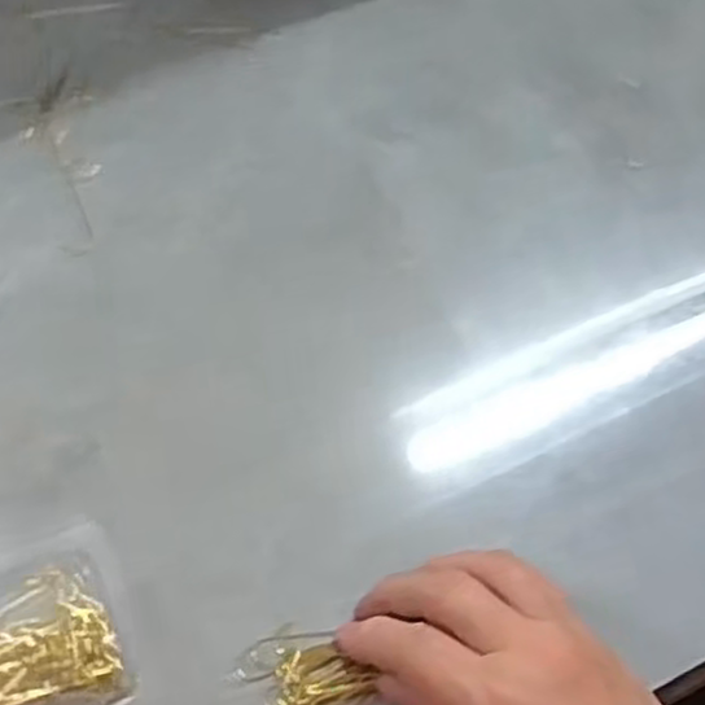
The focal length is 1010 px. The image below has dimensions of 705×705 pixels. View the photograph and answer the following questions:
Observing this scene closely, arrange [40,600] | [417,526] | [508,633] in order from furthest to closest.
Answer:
[417,526] → [40,600] → [508,633]

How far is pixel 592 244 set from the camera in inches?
19.74

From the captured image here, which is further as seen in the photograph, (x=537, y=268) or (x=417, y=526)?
(x=537, y=268)

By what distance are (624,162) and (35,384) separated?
0.313 metres

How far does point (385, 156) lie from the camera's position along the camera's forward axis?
1.771 ft

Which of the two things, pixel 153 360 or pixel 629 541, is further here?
pixel 153 360

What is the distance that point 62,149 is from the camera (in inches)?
21.50

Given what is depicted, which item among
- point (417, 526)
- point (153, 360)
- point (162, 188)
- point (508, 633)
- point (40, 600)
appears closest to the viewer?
point (508, 633)

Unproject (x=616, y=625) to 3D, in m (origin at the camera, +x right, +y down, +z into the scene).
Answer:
(0.105, 0.108, 0.386)

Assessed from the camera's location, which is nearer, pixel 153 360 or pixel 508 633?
pixel 508 633

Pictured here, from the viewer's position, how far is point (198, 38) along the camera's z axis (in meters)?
0.603

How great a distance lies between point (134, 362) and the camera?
0.459 meters

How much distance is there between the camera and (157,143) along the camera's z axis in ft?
1.805

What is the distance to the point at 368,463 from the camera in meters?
0.434

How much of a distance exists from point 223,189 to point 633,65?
0.241 metres

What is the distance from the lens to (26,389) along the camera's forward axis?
1.495ft

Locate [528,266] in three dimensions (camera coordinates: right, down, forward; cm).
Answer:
(8.6, -4.1, 49.7)

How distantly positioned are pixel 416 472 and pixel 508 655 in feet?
0.384

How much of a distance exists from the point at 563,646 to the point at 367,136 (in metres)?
0.309

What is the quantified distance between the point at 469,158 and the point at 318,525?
0.223 meters

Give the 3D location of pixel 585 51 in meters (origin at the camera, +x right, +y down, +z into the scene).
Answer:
(0.132, -0.168, 0.585)

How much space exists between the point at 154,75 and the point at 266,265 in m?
0.154

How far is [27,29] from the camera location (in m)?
0.603
